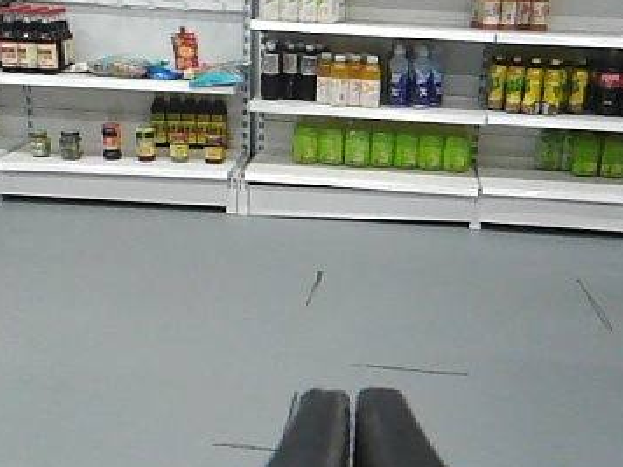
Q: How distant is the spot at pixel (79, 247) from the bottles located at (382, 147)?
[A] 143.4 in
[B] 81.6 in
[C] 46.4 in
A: C
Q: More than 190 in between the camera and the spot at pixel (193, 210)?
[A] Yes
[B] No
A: B
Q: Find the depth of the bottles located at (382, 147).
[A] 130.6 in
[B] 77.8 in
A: A
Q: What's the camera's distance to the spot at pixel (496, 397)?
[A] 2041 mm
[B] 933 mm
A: A
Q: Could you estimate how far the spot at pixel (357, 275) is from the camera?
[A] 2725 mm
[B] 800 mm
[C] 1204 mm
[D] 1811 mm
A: A
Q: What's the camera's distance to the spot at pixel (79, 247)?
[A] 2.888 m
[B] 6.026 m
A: A
